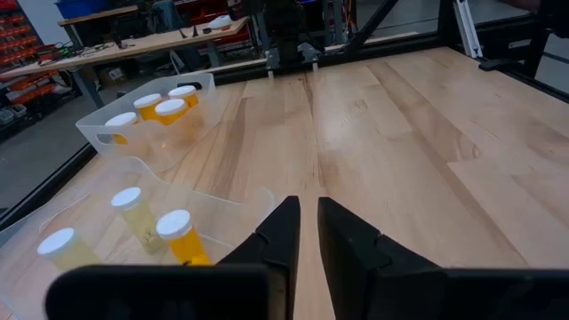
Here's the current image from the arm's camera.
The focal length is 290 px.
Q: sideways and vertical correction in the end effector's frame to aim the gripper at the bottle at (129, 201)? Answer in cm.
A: Move the gripper 15.2 cm left and 6.4 cm down.
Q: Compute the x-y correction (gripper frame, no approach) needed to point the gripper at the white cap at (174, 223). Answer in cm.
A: Shift 9.6 cm left and 6.3 cm down.
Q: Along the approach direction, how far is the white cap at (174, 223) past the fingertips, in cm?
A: Roughly 9.4 cm.
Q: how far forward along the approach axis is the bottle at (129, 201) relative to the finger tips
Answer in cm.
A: Still 13.3 cm.
